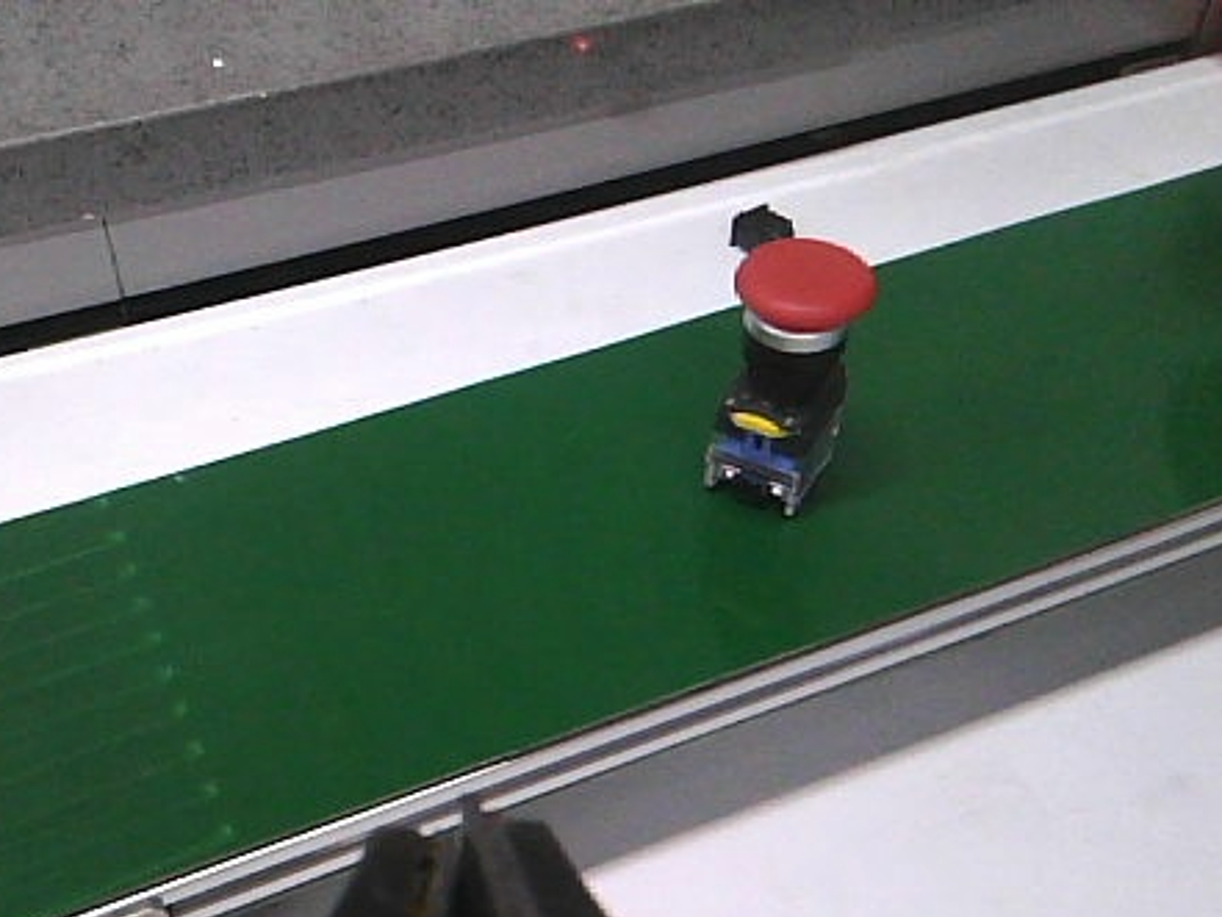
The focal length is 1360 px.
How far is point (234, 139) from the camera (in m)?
0.562
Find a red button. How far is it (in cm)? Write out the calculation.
Pixel: (802, 283)
Endpoints: (735, 285), (877, 285)
Size in the image = 877 − 735 = 142 px
True size ≈ 3.7 cm
Distance from the camera = focal length × true size ÷ size in the image = 1360 × 3.7 ÷ 142 = 35.4 cm
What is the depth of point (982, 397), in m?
0.447
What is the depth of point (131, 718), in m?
0.375
